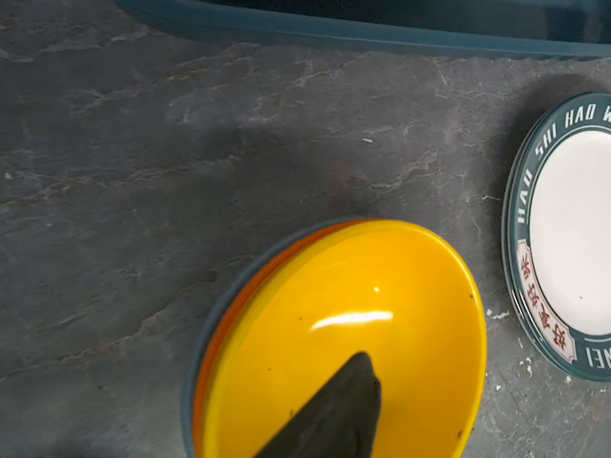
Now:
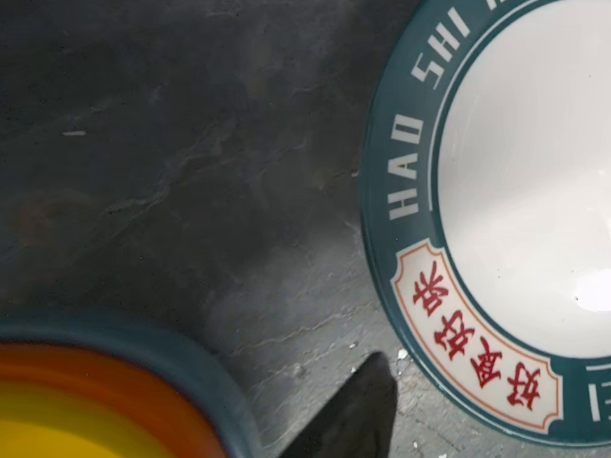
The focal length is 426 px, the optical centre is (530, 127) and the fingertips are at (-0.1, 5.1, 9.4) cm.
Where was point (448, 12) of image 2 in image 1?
[553, 125]
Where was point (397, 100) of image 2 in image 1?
[526, 161]
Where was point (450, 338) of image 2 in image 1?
[532, 297]
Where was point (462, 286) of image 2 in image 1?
[535, 271]
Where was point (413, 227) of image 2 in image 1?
[522, 230]
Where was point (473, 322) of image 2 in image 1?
[539, 293]
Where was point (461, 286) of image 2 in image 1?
[535, 271]
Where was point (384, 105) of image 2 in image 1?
[524, 162]
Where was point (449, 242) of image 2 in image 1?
[531, 245]
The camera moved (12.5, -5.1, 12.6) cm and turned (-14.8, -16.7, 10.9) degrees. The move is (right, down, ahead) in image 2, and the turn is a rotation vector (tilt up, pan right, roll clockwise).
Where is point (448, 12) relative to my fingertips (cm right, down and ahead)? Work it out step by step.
Same point in image 1: (553, 125)
Lens distortion: small
Corrected for the turn = (553, 125) rotated by (14.8, 16.7, -10.9) degrees = (675, -9)
Shift in x = 675 − 448 = 227 px
Pixels from centre = 675 − 530 = 145 px
Depth = (focal length × move right − pixels from centre × move ahead) / shift = (426 × 12.5 − 145 × 12.6) / 227 = (5325 − 1827) / 227 = 3498 / 227 = 15.4 cm
Right of the camera ≈ -3.0 cm
Down from the camera ≈ -3.9 cm
From the fingertips = (right, down, depth) − fingertips = (-3.0, -3.9, 15.4) − (-0.1, 5.1, 9.4) = (-2.9, -9.0, 6.0) cm
Would the fingertips close on that exact spot? no
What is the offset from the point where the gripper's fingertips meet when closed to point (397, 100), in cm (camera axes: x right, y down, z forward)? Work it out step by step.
Same point in image 1: (526, 161)
Lens distortion: small
Corrected for the turn = (526, 161) rotated by (14.8, 16.7, -10.9) degrees = (650, 37)
Shift in x = 650 − 397 = 253 px
Pixels from centre = 650 − 530 = 120 px
Depth = (focal length × move right − pixels from centre × move ahead) / shift = (426 × 12.5 − 120 × 12.6) / 253 = (5325 − 1512) / 253 = 3813 / 253 = 15.1 cm
Right of the camera = (x − centre x) × depth / focal length = (397 − 530) × 15.1 / 426 = -4.7 cm
Down from the camera = (y − centre y) × depth / focal length = (100 − 127) × 15.1 / 426 = -1.0 cm
From the fingertips = (right, down, depth) − fingertips = (-4.7, -1.0, 15.1) − (-0.1, 5.1, 9.4) = (-4.6, -6.1, 5.7) cm
Would the fingertips close on that exact spot? no
